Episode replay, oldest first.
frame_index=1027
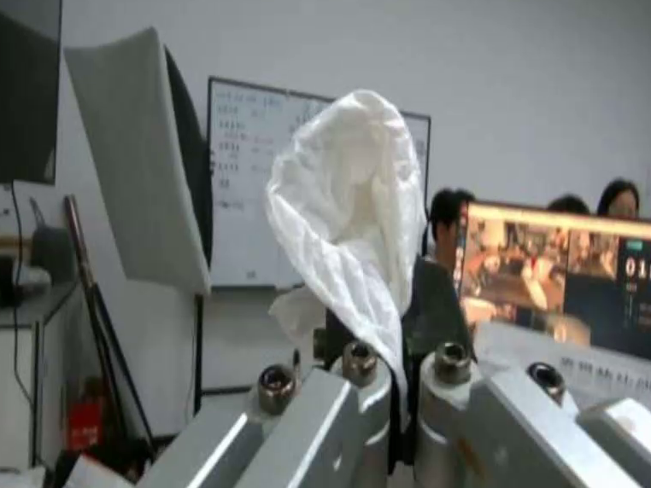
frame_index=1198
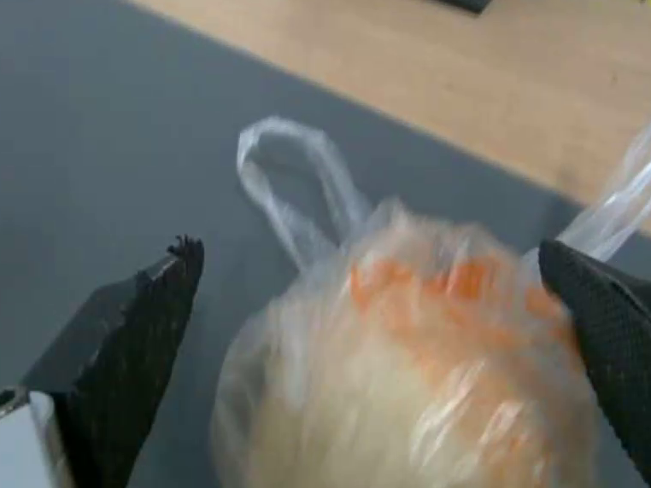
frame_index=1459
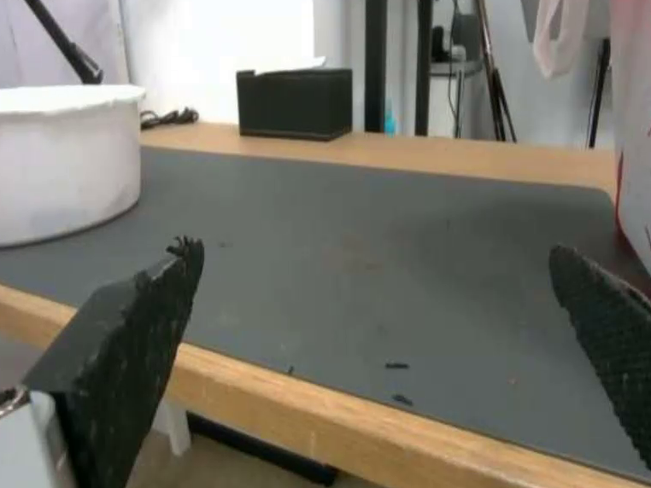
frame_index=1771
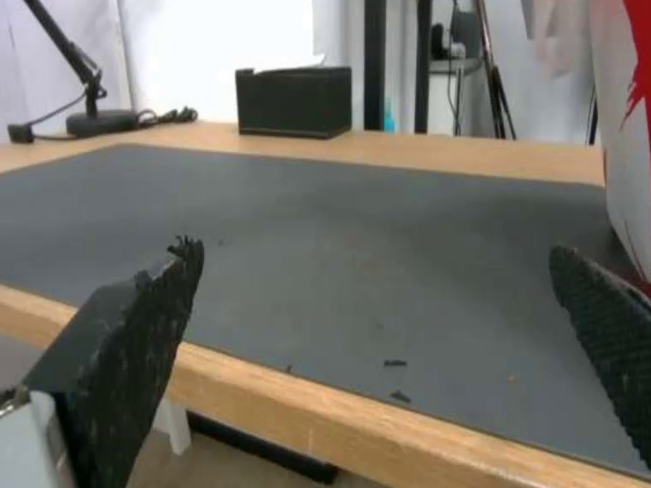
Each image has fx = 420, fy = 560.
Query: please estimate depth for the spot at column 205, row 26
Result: 3.2 ft
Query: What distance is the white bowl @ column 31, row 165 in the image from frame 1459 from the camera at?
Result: 1.2 ft
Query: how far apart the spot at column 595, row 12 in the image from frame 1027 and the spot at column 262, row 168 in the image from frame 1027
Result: 10.9 ft
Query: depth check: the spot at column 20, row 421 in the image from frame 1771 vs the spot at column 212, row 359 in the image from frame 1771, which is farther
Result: the spot at column 212, row 359 in the image from frame 1771
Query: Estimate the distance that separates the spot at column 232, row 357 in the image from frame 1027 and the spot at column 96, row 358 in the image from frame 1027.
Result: 2.8 ft
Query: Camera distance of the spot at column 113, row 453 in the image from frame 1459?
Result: 0.3 ft
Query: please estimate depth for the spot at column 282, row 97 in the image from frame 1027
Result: 9.5 ft
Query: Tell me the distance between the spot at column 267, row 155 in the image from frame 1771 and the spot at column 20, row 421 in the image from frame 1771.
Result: 2.1 ft
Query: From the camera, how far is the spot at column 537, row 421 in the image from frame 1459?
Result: 0.7 ft
